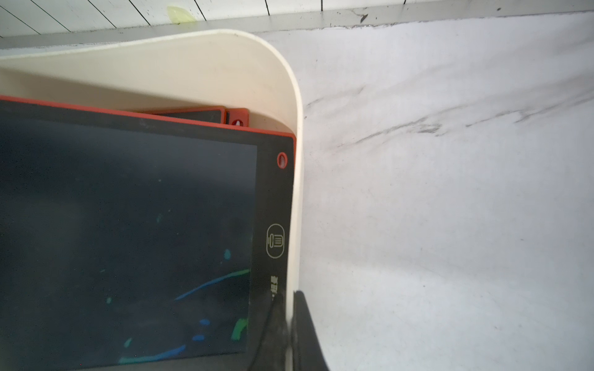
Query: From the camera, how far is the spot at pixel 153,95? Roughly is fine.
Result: 15 cm
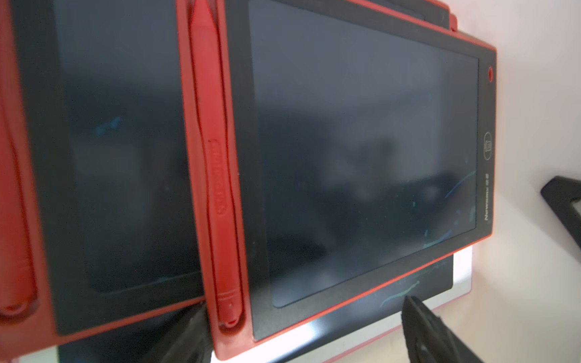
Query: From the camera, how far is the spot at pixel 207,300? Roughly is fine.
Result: 8 cm
